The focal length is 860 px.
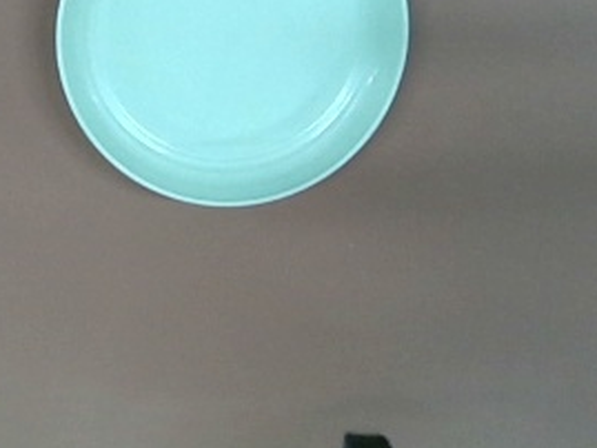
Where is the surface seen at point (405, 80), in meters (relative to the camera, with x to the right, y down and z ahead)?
(0.063, -0.087, 0.530)

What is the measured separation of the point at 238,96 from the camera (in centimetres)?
51.0

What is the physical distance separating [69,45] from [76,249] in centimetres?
13.9

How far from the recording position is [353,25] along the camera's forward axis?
0.499 m

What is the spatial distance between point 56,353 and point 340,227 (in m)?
0.206

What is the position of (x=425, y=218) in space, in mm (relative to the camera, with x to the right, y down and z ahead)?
(78, -5, 571)

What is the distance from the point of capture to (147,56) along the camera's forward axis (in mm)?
490

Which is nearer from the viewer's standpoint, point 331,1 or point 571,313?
point 331,1

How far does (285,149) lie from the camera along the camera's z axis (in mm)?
524

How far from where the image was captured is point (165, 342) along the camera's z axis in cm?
57.7

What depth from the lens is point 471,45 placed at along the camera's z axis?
1.734 feet

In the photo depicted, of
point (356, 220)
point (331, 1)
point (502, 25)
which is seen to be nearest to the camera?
point (331, 1)

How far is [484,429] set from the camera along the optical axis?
2.125 ft

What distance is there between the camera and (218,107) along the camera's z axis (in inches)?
20.12

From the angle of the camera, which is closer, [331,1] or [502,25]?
[331,1]

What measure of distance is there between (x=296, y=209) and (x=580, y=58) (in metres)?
0.194

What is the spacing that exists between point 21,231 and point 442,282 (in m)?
0.277

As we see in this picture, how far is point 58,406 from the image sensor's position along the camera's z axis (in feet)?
1.917

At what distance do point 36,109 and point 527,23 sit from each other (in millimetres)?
297

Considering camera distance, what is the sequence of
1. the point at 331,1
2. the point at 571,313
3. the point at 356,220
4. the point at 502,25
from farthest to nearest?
the point at 571,313 → the point at 356,220 → the point at 502,25 → the point at 331,1

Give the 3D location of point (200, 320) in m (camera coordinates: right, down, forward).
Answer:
(-0.066, 0.063, 0.575)

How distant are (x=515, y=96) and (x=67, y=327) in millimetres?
320
